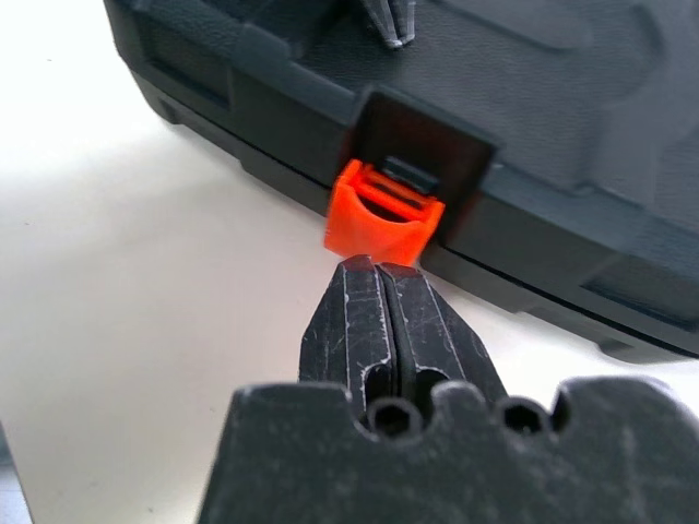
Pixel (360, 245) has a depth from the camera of 0.112 m.
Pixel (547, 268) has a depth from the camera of 0.116 m.
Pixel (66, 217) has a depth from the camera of 0.154 m.
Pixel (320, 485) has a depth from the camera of 0.043 m.
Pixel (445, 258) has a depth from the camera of 0.133 m.
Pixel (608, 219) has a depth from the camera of 0.105 m.
